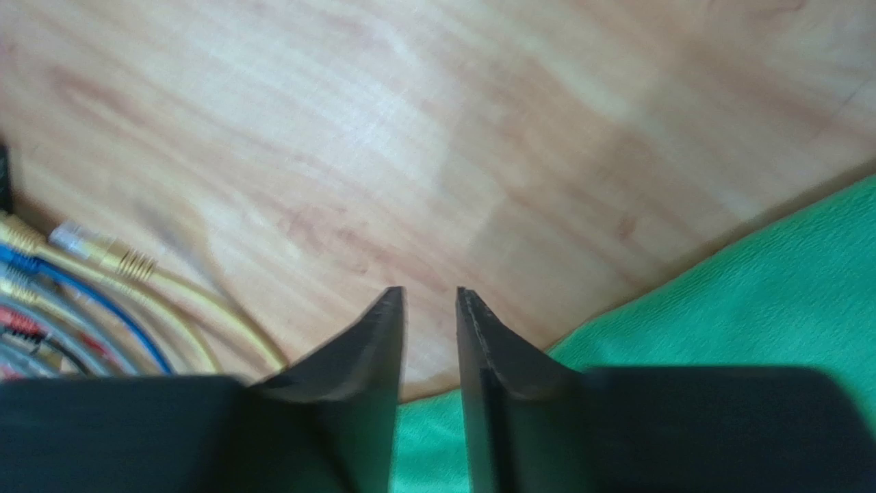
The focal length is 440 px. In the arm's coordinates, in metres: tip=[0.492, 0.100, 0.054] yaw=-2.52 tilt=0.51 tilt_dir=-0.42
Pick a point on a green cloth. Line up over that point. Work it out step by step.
Green cloth: pixel (770, 305)
Where the gripper would land: (455, 250)
Gap right in the picture: about 0.108 m
Gap up in the picture: about -0.001 m
Picture right, in the arm's axes = (cos(yaw), sin(yaw)) = (cos(-2.52), sin(-2.52)) = (-0.813, -0.582)
Picture up, in the arm's axes = (-sin(yaw), cos(yaw)) = (0.582, -0.813)
Move = gap right * picture right + gap up * picture up = 0.108 * (-0.813, -0.582) + (-0.001) * (0.582, -0.813) = (-0.088, -0.062) m
Target = tip + move = (0.492, 0.100) + (-0.088, -0.062) = (0.404, 0.038) m
Distance to move = sqrt((-0.088)^2 + (-0.062)^2) = 0.108 m
Lined up before moving (within 0.02 m)? 0.108 >= 0.02, so no
